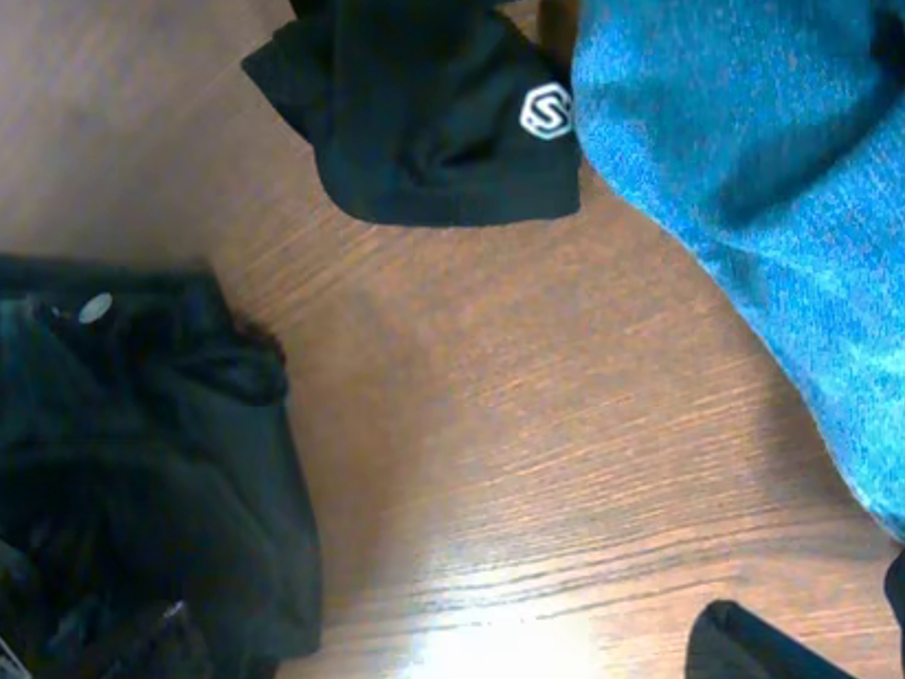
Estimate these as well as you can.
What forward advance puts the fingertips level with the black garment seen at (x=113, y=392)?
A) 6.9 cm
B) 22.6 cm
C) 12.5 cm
B
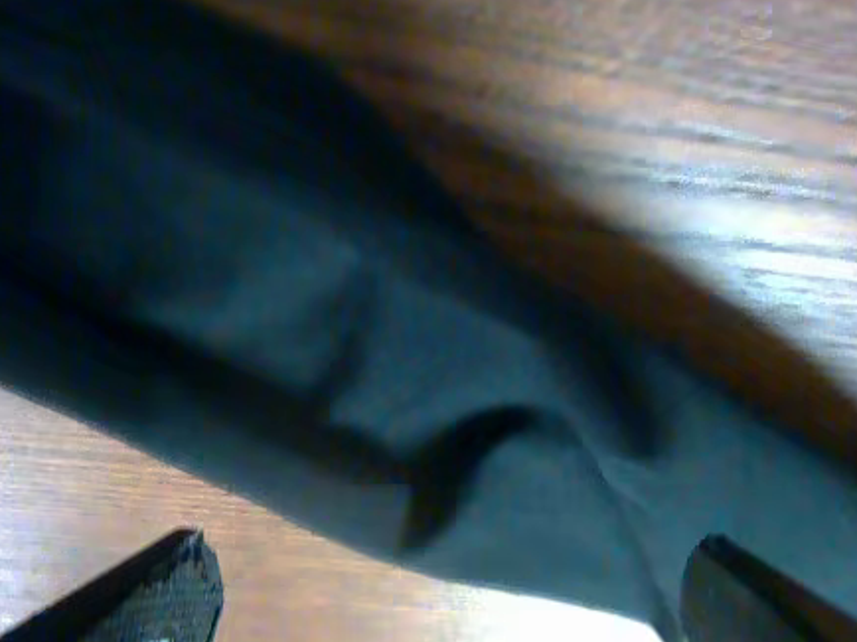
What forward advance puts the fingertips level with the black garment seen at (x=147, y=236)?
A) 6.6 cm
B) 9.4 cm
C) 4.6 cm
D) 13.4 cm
C
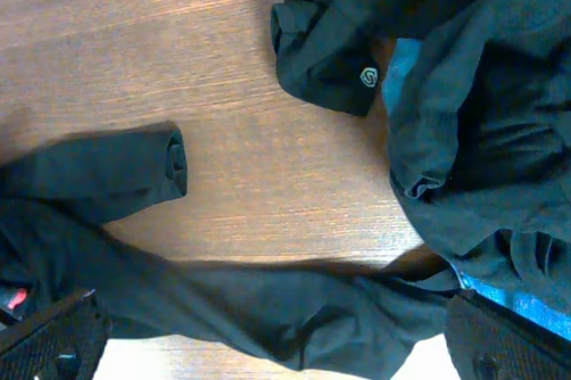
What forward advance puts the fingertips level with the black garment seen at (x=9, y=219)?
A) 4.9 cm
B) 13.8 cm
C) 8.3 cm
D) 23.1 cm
D
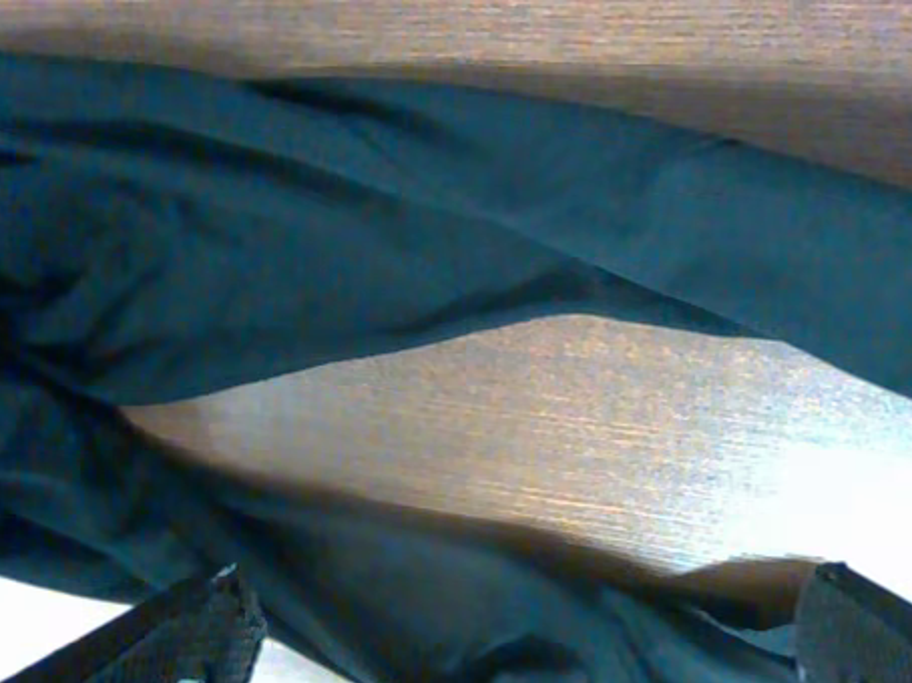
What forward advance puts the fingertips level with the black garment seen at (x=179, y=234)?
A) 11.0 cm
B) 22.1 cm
B
